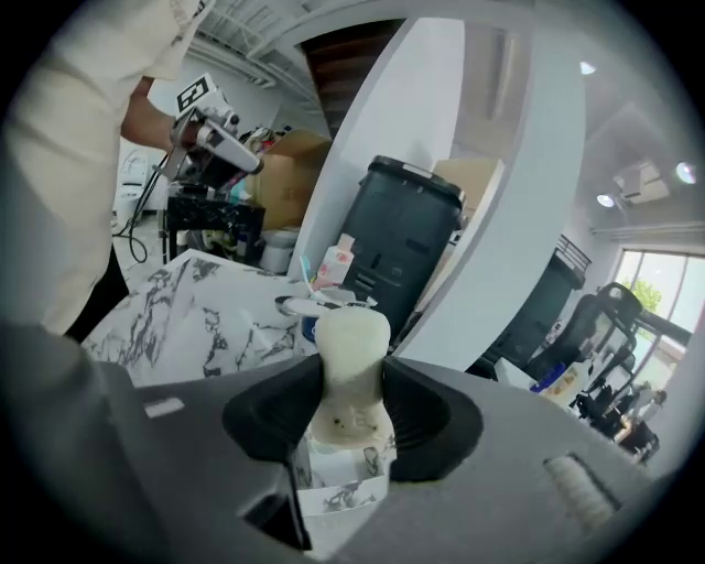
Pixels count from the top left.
Query: Let me check the distance from the large black bin near (412, 238) to the point at (431, 139).
Result: 180.4 centimeters
Query: Point to a white column, then give the depth in centimeters.
Result: (487, 240), 37.0 centimeters
